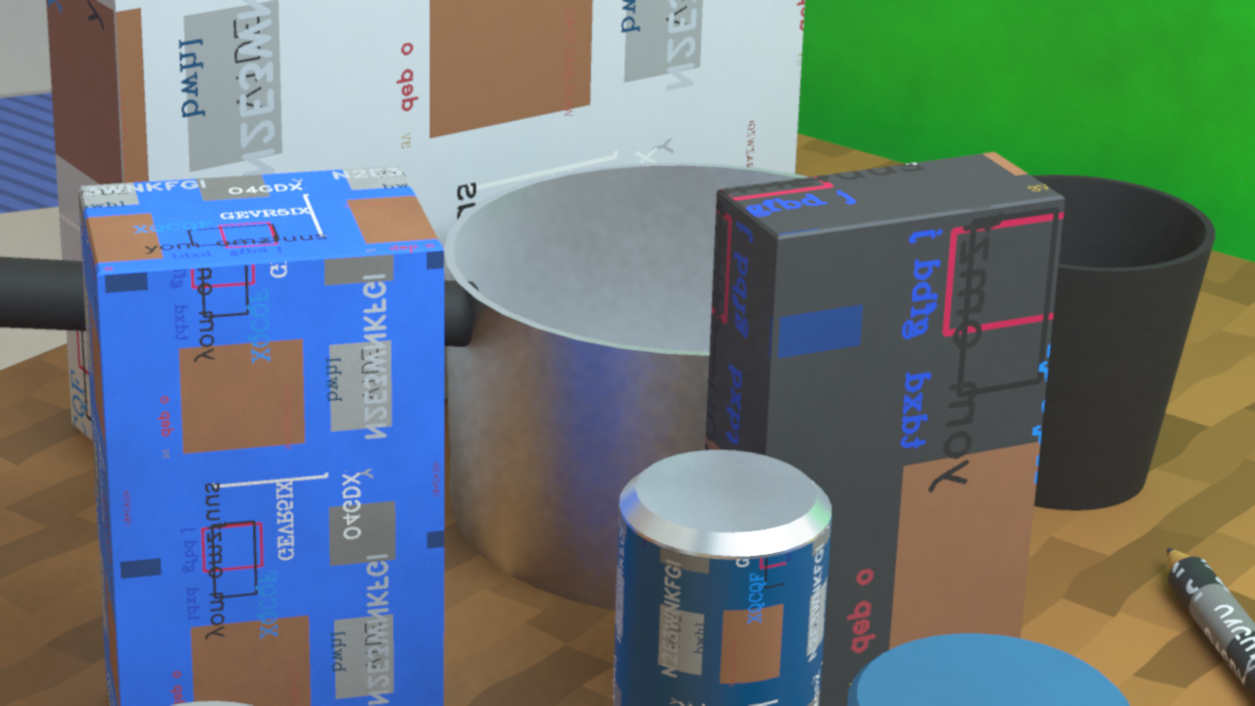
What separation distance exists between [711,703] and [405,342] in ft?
0.455

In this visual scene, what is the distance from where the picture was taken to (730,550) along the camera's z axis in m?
0.664

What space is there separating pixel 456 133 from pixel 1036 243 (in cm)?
30.9

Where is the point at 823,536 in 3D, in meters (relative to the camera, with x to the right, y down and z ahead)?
(0.048, 0.045, 0.678)

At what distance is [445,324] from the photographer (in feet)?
2.927

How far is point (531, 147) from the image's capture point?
102.0 cm

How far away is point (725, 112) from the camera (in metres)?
1.070

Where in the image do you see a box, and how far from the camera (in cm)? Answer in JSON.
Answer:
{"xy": [268, 438], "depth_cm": 75.1}

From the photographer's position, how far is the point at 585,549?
0.893m

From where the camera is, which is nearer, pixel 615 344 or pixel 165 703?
pixel 165 703

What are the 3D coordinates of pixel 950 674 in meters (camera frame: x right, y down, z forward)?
(0.073, 0.072, 0.620)

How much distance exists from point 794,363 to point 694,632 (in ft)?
0.296

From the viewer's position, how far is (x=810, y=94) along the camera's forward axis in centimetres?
137.5

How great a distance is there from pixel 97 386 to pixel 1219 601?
0.366 m

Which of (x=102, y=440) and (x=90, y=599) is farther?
(x=90, y=599)

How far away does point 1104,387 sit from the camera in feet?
3.099

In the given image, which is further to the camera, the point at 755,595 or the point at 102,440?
the point at 102,440

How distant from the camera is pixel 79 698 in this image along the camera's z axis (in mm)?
840
